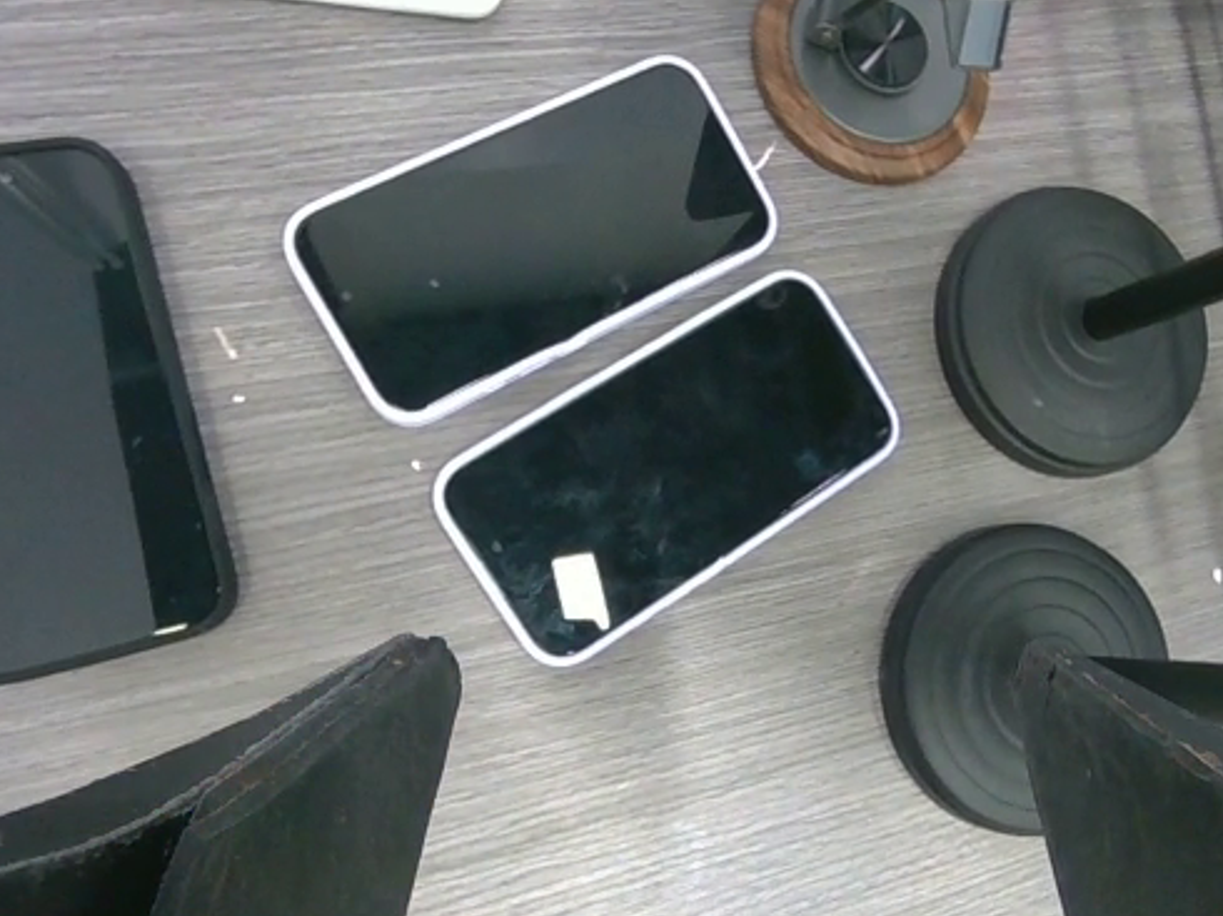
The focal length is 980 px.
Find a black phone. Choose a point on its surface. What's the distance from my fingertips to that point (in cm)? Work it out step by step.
Where the fingertips would meet: pixel (733, 654), depth: about 14.9 cm
Black phone: pixel (68, 408), depth: about 27.8 cm
Ahead = object depth - fingertip depth = 27.8 - 14.9 = 12.9 cm
Right of the fingertips: about -19.3 cm
Down from the fingertips: about -5.4 cm
Straight-line distance = sqrt(ahead^2 + right^2 + down^2) = sqrt(12.9^2 + (-19.3)^2 + (-5.4)^2) = 23.8 cm
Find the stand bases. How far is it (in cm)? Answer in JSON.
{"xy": [959, 677], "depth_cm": 33.7}
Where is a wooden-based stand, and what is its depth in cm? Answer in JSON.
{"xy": [872, 58], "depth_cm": 35.2}
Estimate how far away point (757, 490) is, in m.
0.329
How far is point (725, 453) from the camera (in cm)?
32.7
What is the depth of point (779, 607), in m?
0.338
